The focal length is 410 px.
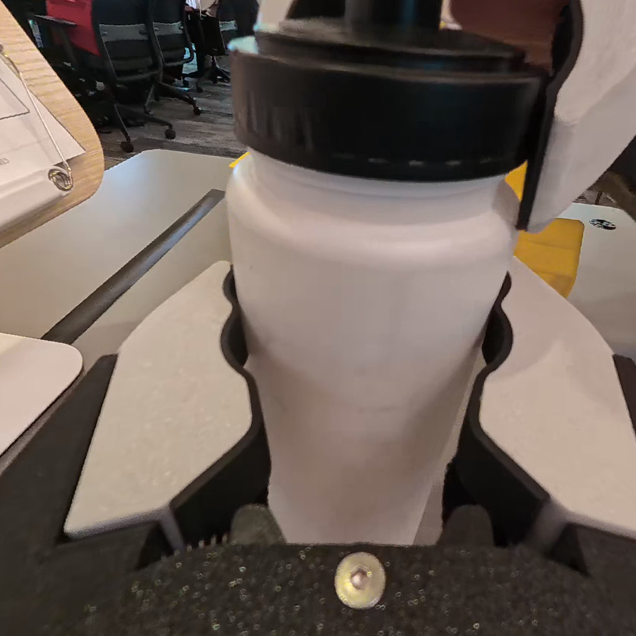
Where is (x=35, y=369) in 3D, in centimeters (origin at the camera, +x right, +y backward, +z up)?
(-17.9, -29.8, -3.1)

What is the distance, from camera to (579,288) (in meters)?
0.398

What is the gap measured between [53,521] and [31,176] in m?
0.198

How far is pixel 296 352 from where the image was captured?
0.096 metres

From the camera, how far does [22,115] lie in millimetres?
233

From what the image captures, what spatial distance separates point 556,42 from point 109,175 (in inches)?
24.20

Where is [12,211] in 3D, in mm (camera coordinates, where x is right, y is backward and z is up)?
(-129, -195, 47)

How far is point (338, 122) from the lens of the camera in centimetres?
6.3

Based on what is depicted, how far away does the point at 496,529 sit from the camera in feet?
0.232

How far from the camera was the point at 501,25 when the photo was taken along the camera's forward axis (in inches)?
4.99

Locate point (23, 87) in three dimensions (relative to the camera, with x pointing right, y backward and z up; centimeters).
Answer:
(-15.7, -24.0, 12.7)

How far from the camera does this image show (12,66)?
9.42 inches

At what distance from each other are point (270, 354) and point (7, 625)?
0.196ft

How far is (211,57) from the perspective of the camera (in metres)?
4.327

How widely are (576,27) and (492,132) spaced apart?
0.097ft

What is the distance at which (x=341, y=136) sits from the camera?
0.210 feet
